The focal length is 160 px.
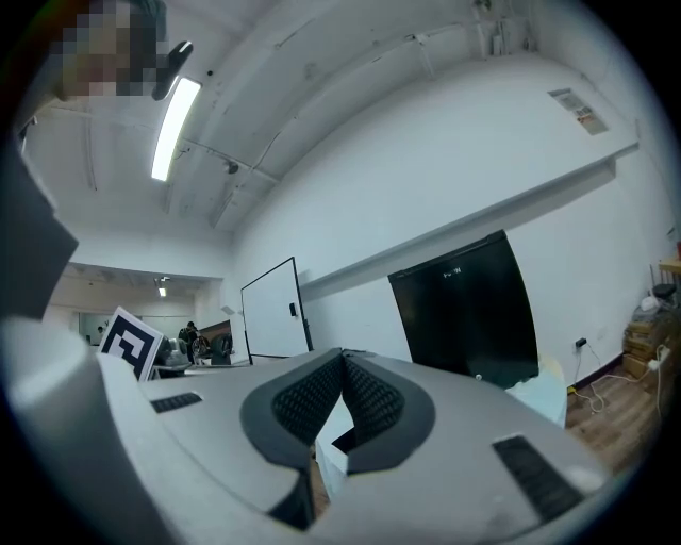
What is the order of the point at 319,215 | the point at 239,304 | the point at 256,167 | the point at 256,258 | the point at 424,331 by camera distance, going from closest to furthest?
the point at 424,331, the point at 319,215, the point at 256,167, the point at 256,258, the point at 239,304

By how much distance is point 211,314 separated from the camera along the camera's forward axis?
3424mm

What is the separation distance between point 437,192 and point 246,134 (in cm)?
208.1

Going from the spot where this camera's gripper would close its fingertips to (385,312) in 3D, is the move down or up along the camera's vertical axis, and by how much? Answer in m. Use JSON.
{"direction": "down", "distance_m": 0.270}

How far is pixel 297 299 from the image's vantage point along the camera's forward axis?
129.5cm

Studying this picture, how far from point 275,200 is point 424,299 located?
7.074 feet

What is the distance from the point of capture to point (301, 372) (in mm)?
71

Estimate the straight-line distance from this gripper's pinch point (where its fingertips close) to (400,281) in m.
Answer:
0.462

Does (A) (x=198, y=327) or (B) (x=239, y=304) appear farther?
(A) (x=198, y=327)

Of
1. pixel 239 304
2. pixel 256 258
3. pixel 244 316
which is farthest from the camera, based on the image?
pixel 239 304

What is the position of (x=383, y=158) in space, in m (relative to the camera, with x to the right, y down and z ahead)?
(0.341, -0.906, 1.121)

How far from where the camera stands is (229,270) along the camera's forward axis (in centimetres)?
260.7

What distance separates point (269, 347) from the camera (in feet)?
4.892

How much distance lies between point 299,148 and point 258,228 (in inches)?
48.98

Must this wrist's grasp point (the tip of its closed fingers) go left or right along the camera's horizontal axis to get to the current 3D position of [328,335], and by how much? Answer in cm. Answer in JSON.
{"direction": "left", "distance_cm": 12.0}

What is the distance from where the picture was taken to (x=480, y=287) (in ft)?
1.227

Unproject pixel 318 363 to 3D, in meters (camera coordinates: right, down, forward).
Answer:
(-0.013, 0.054, 0.084)

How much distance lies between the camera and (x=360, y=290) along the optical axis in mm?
1312

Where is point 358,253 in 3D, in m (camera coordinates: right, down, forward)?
(0.124, -0.120, 1.191)

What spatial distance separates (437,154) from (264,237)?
209.9cm

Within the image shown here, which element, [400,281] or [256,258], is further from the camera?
[256,258]

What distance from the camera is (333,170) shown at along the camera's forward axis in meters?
1.411

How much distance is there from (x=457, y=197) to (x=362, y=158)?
865 millimetres

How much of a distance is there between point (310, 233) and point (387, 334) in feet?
3.696

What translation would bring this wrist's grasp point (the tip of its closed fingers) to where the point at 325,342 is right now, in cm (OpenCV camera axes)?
(-15.3, 65.0, 136.3)

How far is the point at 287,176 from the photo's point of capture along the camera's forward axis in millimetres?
1873

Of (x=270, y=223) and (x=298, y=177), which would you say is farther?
(x=270, y=223)
